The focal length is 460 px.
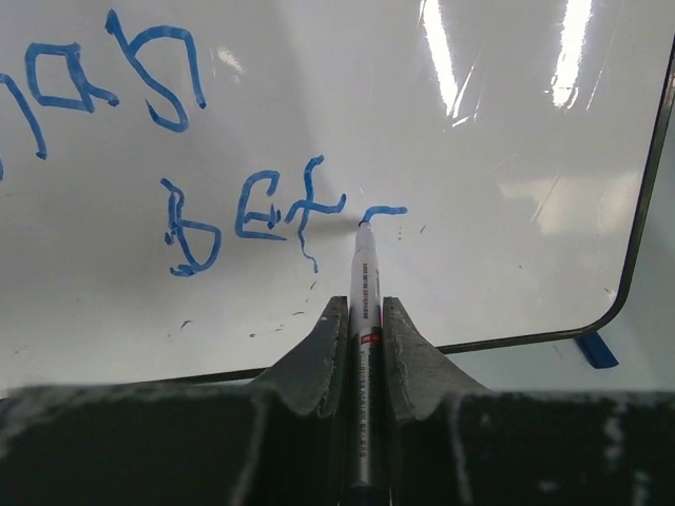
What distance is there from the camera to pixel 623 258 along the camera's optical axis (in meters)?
0.220

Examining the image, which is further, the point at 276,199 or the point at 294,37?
the point at 276,199

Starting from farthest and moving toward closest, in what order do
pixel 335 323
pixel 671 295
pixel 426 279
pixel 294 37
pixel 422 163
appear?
pixel 671 295 → pixel 426 279 → pixel 422 163 → pixel 294 37 → pixel 335 323

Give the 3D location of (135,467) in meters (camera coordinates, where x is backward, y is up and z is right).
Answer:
(-0.033, -0.015, -0.014)

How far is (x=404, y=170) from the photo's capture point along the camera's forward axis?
0.197m

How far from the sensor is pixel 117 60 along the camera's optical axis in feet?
0.572

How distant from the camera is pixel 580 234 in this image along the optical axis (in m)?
0.213

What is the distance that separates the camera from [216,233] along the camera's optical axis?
209 millimetres

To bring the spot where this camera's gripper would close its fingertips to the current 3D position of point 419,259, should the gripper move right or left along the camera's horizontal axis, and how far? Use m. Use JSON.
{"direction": "right", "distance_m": 0.029}

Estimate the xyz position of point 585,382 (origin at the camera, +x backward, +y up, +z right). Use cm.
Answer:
(-27.6, -8.3, 15.8)

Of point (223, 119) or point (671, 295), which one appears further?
point (671, 295)

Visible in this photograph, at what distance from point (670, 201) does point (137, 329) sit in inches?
14.36

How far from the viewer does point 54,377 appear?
0.801 feet

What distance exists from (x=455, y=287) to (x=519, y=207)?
50 millimetres

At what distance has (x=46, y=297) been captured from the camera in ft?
0.731

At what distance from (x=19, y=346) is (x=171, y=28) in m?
0.173

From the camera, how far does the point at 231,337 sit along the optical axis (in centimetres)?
23.7

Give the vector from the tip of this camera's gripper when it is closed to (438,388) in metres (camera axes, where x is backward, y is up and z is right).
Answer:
(0.073, -0.004, 0.006)

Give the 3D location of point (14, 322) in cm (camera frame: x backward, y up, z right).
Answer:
(-22.9, -3.3, -15.4)

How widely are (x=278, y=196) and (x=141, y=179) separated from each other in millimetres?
57

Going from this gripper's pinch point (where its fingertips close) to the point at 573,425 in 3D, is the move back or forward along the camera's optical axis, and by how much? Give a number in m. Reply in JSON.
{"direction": "back", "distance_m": 0.117}

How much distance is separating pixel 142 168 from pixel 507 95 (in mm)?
154

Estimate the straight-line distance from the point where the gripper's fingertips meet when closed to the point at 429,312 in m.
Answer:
0.091

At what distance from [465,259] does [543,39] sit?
10.1cm

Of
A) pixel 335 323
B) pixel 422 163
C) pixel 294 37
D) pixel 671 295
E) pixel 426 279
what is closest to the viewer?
pixel 335 323

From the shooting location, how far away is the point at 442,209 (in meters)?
0.206

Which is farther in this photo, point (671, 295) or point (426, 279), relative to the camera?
point (671, 295)
